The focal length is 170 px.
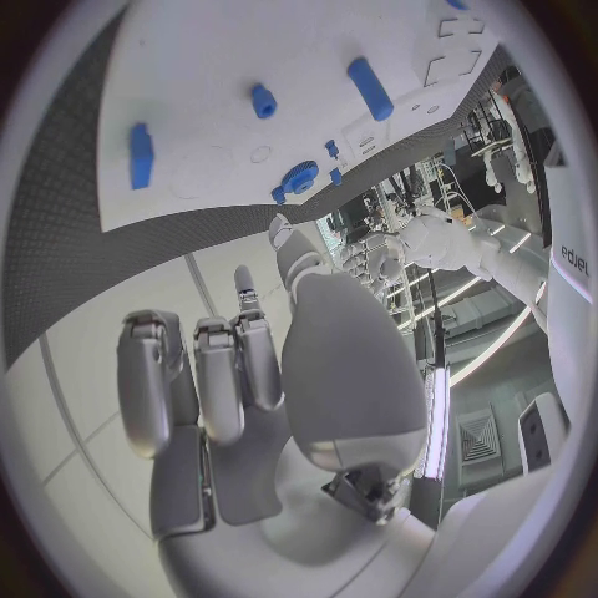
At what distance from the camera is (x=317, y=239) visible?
1.335 m

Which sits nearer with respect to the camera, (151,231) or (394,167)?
(151,231)

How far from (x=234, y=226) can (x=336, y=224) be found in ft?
5.674

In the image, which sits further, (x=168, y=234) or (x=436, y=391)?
(x=436, y=391)

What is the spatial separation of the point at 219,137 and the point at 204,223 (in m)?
0.161

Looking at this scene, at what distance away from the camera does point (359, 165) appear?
32.0 cm

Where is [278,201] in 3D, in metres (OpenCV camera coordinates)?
(-0.024, -0.129, 0.258)

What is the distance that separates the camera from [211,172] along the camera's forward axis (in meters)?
0.136

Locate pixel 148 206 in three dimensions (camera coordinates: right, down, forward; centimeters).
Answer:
(-13.9, -7.2, 11.7)

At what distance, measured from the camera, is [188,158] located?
0.103 metres

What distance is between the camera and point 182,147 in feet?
0.289

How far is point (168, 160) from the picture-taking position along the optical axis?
90 mm

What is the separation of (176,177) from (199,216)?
0.329 feet

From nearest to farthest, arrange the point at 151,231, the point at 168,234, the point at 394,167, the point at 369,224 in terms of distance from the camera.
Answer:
1. the point at 151,231
2. the point at 168,234
3. the point at 394,167
4. the point at 369,224

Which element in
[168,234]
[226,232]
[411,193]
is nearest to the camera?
[168,234]

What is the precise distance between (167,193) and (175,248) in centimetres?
14.6

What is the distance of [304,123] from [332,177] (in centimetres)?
17.8

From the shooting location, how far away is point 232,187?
0.186 metres

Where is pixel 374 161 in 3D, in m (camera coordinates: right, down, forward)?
(0.195, -0.267, 0.328)

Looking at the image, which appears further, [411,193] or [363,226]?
[363,226]

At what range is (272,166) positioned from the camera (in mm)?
187

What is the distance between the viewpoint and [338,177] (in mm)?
288

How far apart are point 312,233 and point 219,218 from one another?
3.754 feet
